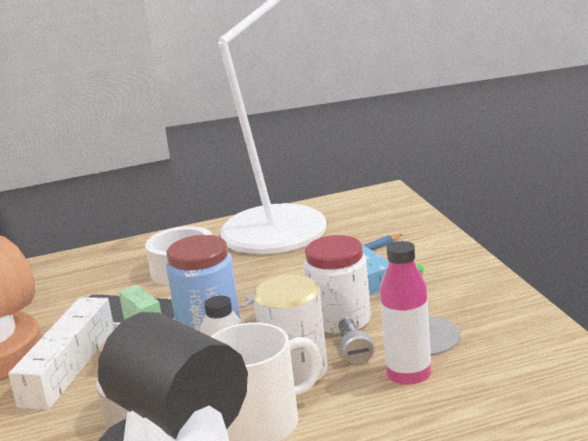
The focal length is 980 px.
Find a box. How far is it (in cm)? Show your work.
Pixel: (61, 354)
Opposite edges: (43, 336), (80, 369)
Size in the image = √((80 − 43)² + (369 − 336)²) = 50 px
True size ≈ 5.9 cm
Distance = focal length × true size ÷ size in the image = 980 × 5.9 ÷ 50 = 115.6 cm
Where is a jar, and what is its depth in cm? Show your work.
Pixel: (339, 279)
Opposite edges: (332, 235), (339, 319)
Size in the image = √((339 − 332)² + (319 − 235)²) = 84 px
True size ≈ 10.4 cm
Distance = focal length × true size ÷ size in the image = 980 × 10.4 ÷ 84 = 121.3 cm
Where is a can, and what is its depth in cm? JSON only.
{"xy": [294, 317], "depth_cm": 105.7}
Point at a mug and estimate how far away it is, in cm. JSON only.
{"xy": [267, 380], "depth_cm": 97.9}
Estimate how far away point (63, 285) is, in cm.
140.6
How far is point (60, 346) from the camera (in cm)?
114.3
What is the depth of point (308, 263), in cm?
117.9
